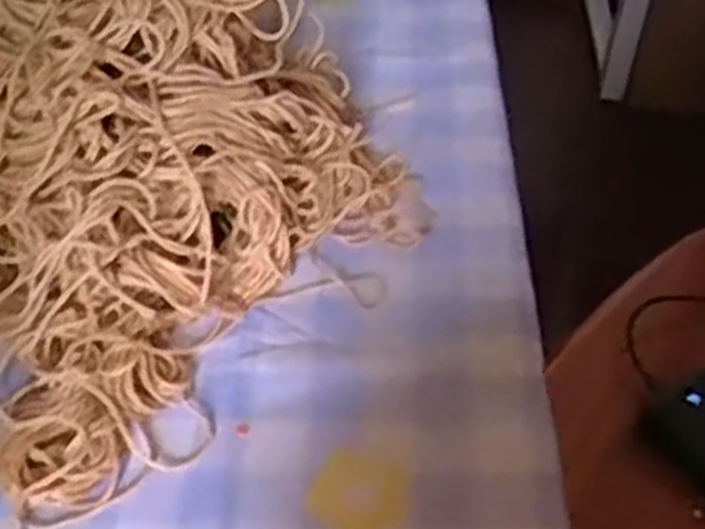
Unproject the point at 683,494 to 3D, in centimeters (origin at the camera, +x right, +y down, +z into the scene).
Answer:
(22.5, 15.6, 69.3)

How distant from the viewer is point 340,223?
44.3cm

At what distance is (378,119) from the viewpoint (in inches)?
19.77

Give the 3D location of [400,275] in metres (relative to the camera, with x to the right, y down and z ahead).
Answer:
(0.020, 0.005, 0.424)

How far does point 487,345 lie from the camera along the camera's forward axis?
0.399 meters

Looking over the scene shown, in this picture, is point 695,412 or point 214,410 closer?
point 214,410

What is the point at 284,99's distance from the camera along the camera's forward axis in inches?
16.22

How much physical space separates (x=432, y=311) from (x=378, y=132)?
0.122m

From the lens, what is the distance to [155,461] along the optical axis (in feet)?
1.180

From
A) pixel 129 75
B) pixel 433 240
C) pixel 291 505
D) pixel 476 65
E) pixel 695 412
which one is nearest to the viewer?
pixel 291 505

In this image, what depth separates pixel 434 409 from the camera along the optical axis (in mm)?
381

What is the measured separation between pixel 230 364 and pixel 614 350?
1.527 ft

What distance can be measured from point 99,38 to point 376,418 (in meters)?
0.183

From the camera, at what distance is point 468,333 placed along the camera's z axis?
0.404m

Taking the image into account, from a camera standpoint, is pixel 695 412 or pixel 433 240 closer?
pixel 433 240

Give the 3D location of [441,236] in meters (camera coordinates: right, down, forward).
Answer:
(0.038, -0.012, 0.439)

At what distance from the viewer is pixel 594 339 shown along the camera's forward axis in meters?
0.815

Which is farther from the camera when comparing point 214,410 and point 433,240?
point 433,240

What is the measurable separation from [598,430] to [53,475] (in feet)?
1.633

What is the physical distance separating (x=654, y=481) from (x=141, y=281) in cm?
44.9

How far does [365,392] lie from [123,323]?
0.094 meters

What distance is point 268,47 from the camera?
44.7 cm

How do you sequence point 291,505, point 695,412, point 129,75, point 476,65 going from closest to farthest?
point 291,505 < point 129,75 < point 476,65 < point 695,412
